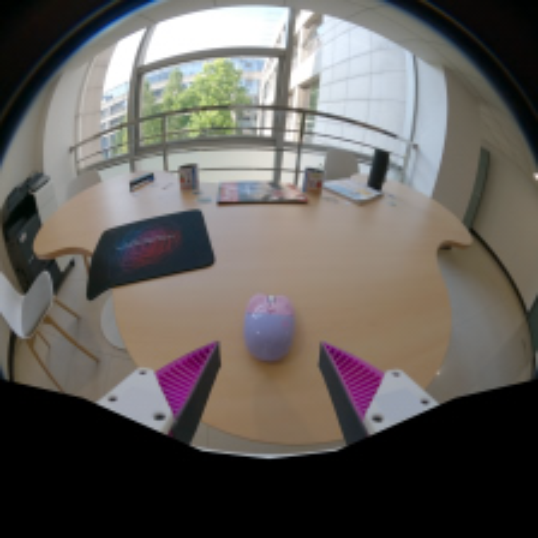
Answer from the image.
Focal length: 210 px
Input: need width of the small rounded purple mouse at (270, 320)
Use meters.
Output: Close to 0.060 m.
